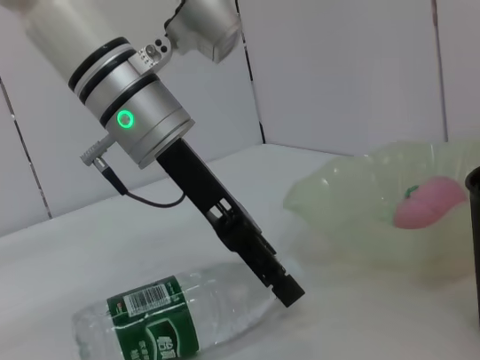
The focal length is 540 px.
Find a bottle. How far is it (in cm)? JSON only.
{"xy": [129, 335], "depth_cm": 37.1}
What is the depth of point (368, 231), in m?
0.436
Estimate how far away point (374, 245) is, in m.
0.443
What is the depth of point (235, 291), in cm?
40.1
